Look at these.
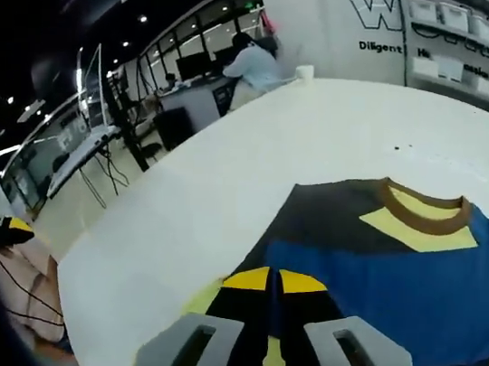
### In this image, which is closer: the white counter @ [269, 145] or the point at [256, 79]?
The white counter @ [269, 145].

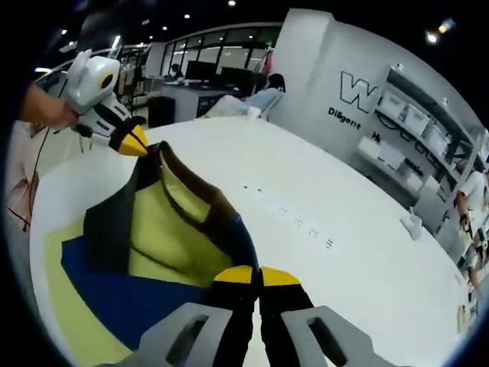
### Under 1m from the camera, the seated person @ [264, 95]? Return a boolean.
False

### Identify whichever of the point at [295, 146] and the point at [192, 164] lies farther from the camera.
The point at [295, 146].

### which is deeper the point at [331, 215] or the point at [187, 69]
The point at [187, 69].

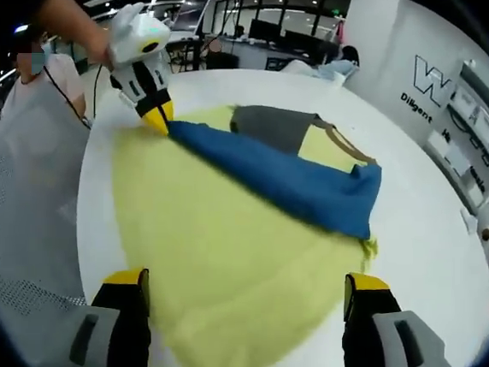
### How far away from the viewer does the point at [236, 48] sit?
Roughly 2.041m.

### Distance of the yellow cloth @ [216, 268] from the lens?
Roughly 0.145m.

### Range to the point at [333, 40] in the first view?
Roughly 1.646m.

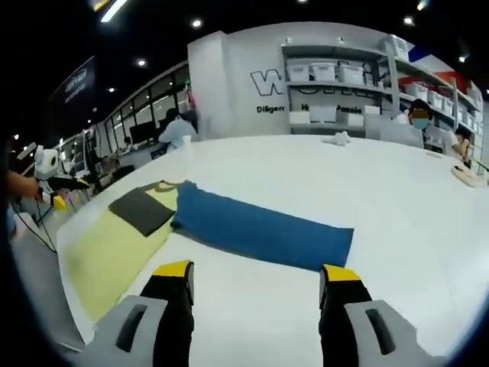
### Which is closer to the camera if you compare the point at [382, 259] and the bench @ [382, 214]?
The point at [382, 259].

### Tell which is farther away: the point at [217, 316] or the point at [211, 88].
The point at [211, 88].

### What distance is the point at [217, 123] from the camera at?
Roughly 2.487m.

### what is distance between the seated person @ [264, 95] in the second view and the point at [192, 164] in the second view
Roughly 1.623m.

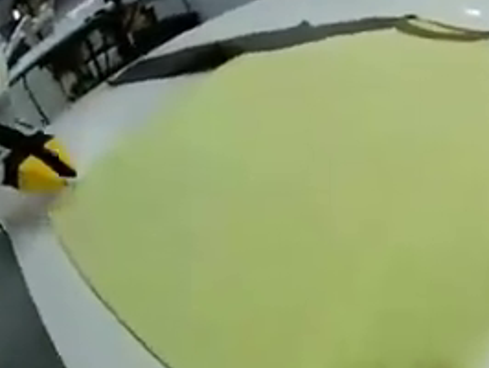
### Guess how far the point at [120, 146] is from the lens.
Roughly 0.380m.

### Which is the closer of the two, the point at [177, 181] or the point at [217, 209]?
The point at [217, 209].

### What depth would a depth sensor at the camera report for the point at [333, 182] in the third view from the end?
Roughly 0.241m.

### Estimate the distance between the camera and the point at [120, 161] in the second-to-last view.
Roughly 2.202m.

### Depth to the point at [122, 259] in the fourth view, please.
Roughly 0.204m.

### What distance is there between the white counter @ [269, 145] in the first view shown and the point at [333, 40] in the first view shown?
Roughly 2.325m.

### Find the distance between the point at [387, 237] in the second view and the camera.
Roughly 0.335m.

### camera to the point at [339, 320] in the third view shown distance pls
Roughly 0.120m.

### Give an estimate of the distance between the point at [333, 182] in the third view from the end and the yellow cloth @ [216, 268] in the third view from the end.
Roughly 0.197m.

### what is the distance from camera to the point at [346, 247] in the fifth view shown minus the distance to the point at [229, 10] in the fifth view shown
Roughly -2.131m.

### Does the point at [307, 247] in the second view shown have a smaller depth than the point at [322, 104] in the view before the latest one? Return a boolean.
True

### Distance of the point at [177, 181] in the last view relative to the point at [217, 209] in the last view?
Roughly 0.058m.

